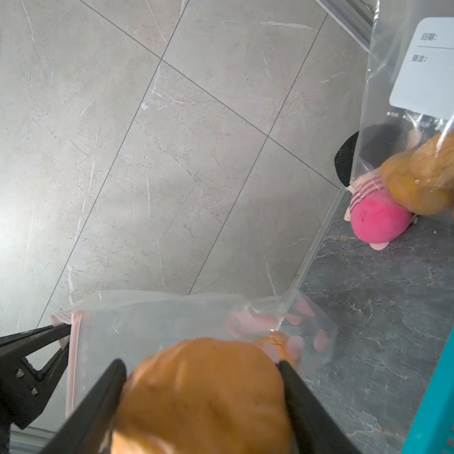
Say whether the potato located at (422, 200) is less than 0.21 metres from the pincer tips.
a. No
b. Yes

a

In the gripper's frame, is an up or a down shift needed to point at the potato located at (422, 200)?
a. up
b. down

b

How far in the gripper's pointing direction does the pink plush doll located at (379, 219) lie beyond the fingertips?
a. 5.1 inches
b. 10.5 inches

b

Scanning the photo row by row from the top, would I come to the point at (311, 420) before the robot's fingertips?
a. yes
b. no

b

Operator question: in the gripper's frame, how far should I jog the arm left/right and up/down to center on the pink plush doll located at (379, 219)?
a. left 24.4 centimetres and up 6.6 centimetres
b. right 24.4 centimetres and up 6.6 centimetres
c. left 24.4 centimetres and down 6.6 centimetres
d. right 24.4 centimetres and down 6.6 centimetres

d

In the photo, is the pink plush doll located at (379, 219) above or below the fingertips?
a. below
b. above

b

